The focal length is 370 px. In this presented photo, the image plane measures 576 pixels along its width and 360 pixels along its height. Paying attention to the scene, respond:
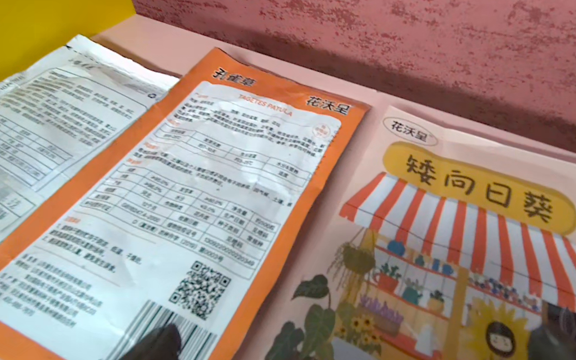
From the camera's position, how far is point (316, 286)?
0.148 metres

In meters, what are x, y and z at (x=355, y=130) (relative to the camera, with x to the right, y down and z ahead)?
(0.038, -0.026, 0.203)

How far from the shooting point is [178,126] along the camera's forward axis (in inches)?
8.17

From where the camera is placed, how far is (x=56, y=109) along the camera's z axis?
0.743 ft

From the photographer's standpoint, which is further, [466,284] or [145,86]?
[145,86]

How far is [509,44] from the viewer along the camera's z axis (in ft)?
0.946

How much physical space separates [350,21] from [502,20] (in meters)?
0.141

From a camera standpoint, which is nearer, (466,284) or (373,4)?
(466,284)

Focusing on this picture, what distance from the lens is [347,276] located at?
0.488 feet

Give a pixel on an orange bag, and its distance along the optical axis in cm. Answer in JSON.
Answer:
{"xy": [191, 213], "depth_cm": 17.3}

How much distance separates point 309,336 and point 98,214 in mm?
104

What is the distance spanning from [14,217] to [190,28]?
0.348 meters

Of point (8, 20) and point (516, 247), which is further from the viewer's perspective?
point (8, 20)

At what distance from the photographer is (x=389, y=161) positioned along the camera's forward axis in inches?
7.09

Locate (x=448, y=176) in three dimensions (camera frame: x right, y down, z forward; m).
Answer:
(0.079, -0.002, 0.174)

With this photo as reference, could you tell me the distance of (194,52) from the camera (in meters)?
0.267

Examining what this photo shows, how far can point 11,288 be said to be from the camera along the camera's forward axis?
0.530 feet

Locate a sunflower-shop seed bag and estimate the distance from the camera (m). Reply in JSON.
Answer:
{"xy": [467, 248], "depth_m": 0.150}

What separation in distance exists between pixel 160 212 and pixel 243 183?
0.036m
